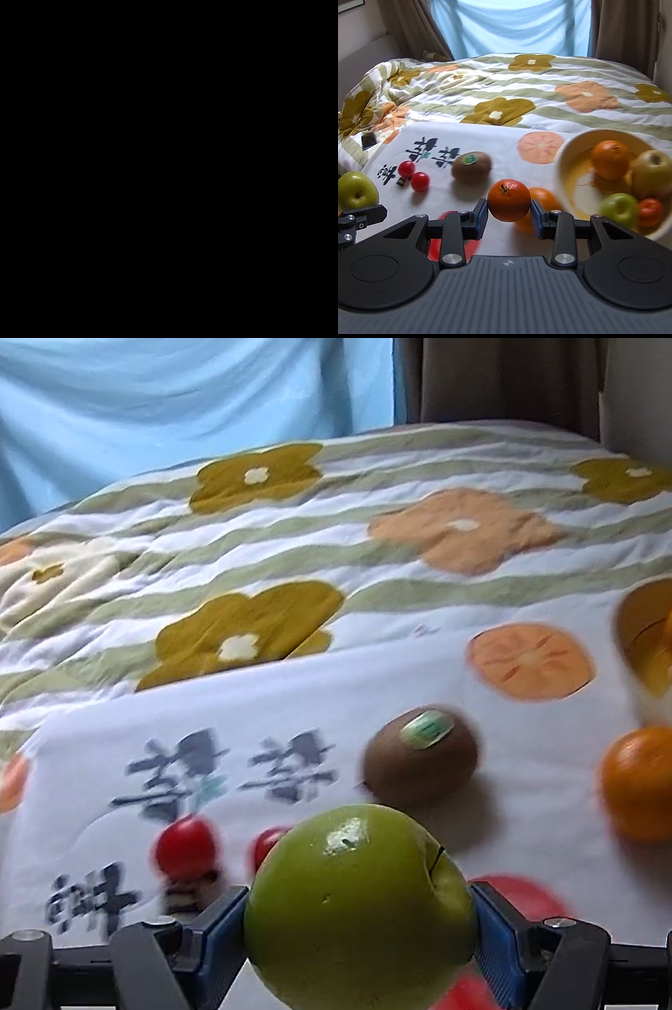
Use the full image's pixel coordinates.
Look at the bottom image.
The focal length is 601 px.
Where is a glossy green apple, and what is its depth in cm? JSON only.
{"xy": [360, 916], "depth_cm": 11.4}
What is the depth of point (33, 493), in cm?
132.2
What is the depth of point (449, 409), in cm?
131.2
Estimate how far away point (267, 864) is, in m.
0.127
